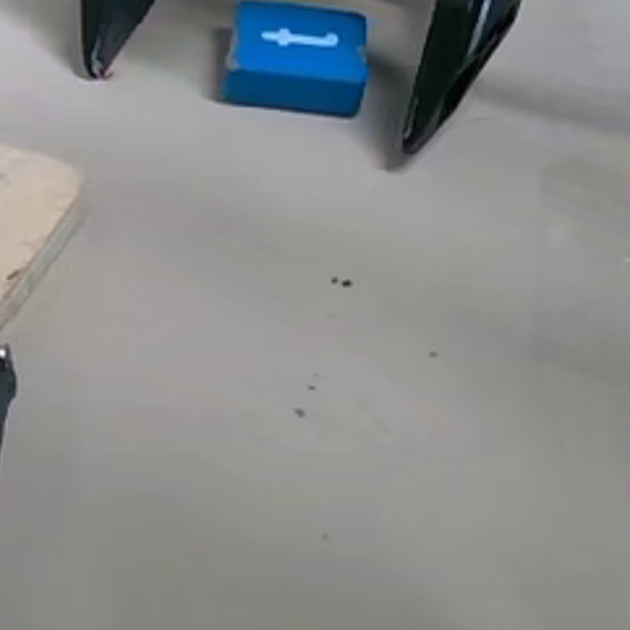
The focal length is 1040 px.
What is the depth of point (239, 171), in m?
0.212
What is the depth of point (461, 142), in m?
0.227
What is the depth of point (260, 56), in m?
0.225
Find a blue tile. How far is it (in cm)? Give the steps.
Pixel: (299, 56)
Edge pixels: (230, 49), (368, 66)
Apparent size = sqrt((368 - 230)^2 + (66 - 49)^2) = 139 px
True size: about 3.0 cm
Depth = focal length * true size / apparent size = 1040 * 3.0 / 139 = 22.4 cm
